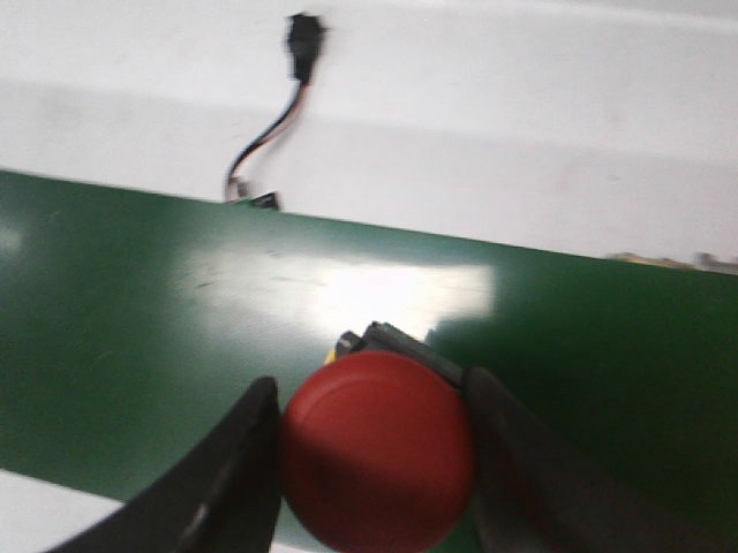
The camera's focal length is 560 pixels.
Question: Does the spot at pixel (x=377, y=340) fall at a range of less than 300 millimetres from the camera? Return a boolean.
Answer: True

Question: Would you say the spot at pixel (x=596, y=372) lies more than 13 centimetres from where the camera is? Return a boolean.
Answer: True

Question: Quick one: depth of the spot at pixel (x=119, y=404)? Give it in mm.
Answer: About 272 millimetres.

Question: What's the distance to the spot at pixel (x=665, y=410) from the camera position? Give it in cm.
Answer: About 22.4 centimetres.

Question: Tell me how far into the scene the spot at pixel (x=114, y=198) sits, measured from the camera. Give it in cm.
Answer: About 28.6 centimetres.

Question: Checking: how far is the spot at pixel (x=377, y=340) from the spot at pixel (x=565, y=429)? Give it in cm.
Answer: About 13.3 centimetres.

